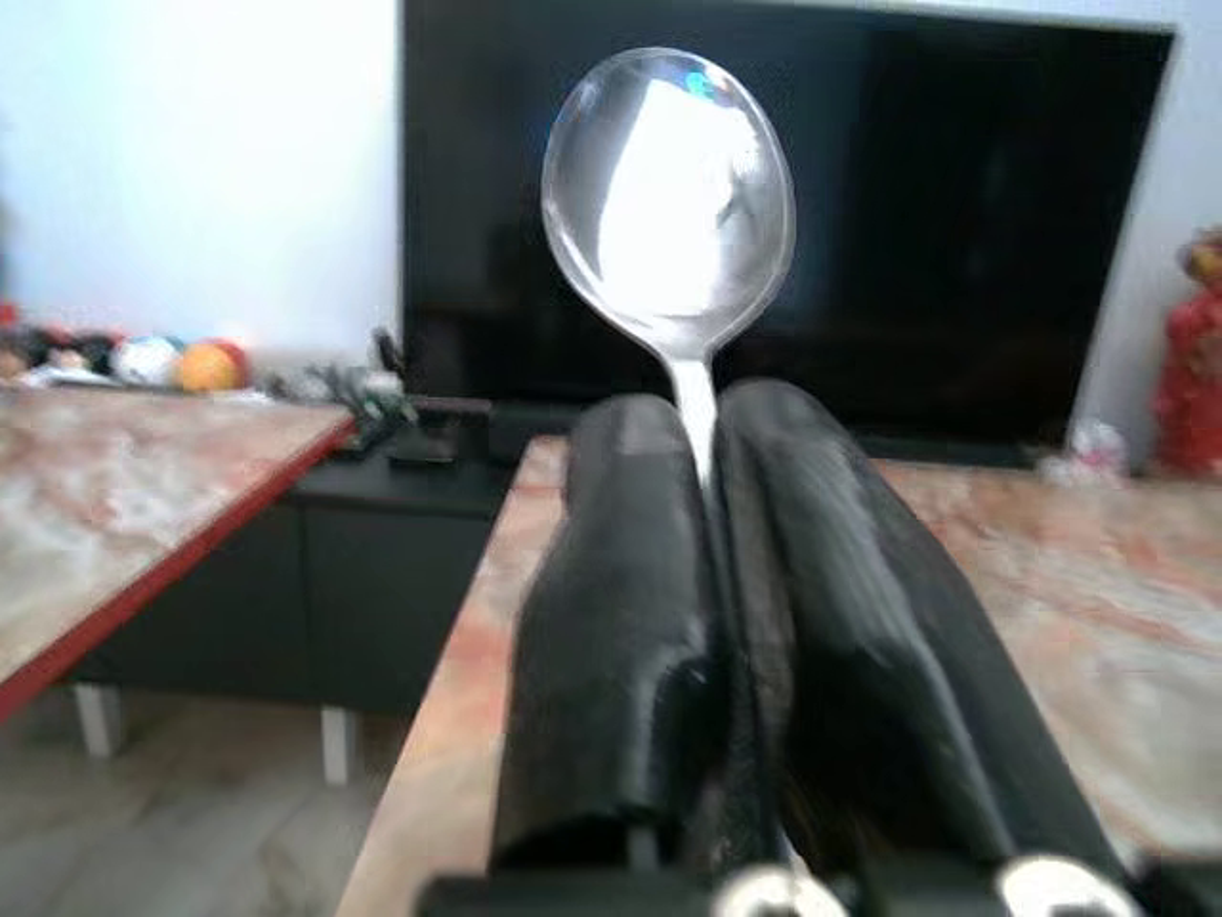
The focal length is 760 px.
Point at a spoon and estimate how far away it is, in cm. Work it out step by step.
Position in the image: (669, 186)
Endpoints: (598, 312), (790, 188)
Span in pixels = sqrt((790 - 598)**2 + (312 - 188)**2) = 229 px
True span ~ 3.8 cm
Depth = focal length * true span / span in pixels = 760 * 3.8 / 229 = 12.6 cm
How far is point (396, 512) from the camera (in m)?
0.858
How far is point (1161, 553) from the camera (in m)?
0.669
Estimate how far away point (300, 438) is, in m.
0.843
